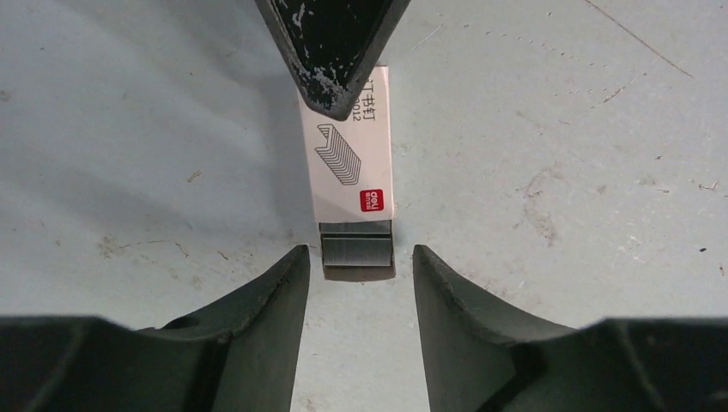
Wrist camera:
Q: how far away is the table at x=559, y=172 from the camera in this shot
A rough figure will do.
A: 0.15 meters
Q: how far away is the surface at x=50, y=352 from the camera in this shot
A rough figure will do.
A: 0.03 meters
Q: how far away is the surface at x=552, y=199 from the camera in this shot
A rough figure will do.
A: 0.15 meters
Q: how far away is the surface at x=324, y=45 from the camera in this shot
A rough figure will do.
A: 0.09 meters
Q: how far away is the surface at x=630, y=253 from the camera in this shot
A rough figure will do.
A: 0.16 meters
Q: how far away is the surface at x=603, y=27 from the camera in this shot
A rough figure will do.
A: 0.13 meters
